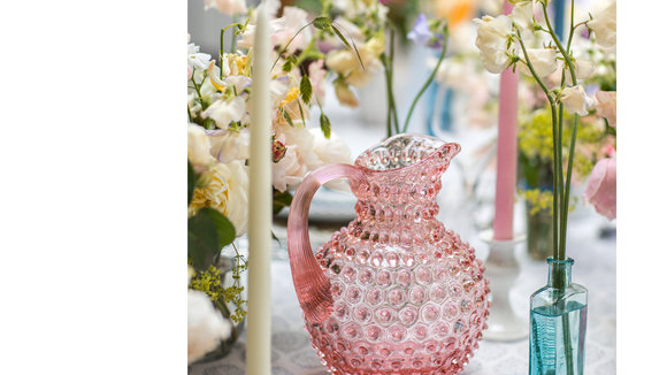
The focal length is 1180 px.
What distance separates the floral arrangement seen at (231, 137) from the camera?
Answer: It's 91.2 cm away.
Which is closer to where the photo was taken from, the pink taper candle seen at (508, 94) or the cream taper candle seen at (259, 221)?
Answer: It's the cream taper candle.
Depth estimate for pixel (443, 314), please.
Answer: Around 94.8 cm.
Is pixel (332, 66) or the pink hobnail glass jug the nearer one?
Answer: The pink hobnail glass jug.
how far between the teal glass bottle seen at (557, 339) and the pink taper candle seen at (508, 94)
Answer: Somewhere around 22.9 cm.
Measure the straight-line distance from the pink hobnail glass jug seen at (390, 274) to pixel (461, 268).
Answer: About 6.5 cm.
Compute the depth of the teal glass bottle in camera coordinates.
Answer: It's about 96.7 cm away.
